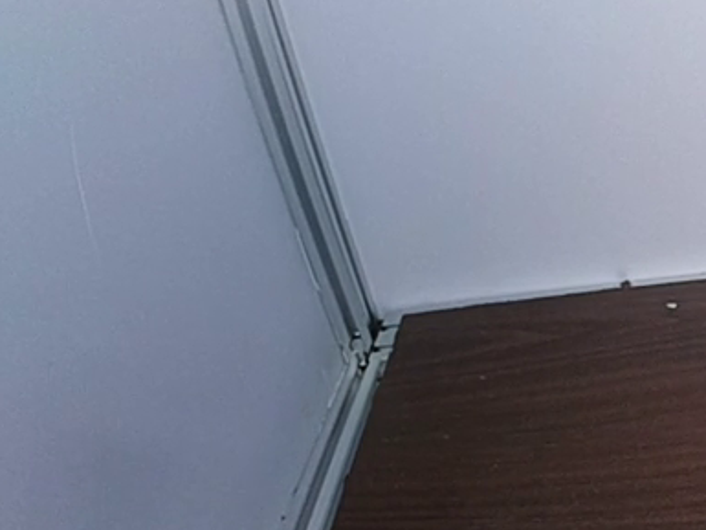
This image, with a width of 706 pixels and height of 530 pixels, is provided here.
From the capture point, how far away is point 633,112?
1.319ft

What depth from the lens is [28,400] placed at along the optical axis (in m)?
0.217

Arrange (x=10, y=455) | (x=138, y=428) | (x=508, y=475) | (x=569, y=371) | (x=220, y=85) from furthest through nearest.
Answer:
(x=220, y=85) → (x=569, y=371) → (x=508, y=475) → (x=138, y=428) → (x=10, y=455)

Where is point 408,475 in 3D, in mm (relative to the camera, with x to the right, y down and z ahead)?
(29, 115, 322)

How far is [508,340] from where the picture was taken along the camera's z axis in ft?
1.342

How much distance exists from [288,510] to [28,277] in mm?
211

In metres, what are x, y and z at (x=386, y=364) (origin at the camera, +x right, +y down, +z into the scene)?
(0.023, 0.070, 0.433)

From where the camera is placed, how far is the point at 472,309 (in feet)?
1.520

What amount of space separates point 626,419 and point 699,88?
0.246 metres

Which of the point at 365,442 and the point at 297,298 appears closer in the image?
the point at 365,442

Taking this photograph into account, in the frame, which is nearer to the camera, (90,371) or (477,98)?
(90,371)

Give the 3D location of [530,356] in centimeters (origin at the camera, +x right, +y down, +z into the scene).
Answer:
(11.5, 5.9, 38.4)

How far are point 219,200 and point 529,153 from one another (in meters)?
0.222

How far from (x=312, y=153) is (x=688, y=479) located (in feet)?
1.135

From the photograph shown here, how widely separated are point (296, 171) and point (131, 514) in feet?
0.948

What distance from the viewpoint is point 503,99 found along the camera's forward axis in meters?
0.427

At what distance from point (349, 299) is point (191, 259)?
19.0 cm

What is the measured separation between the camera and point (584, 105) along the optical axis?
411mm

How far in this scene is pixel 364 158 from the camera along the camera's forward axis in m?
0.475

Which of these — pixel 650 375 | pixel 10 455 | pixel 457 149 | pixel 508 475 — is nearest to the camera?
pixel 10 455

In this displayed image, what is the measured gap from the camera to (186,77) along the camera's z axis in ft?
1.199

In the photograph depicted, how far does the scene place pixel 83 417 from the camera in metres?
0.242

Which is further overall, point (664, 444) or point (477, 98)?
point (477, 98)
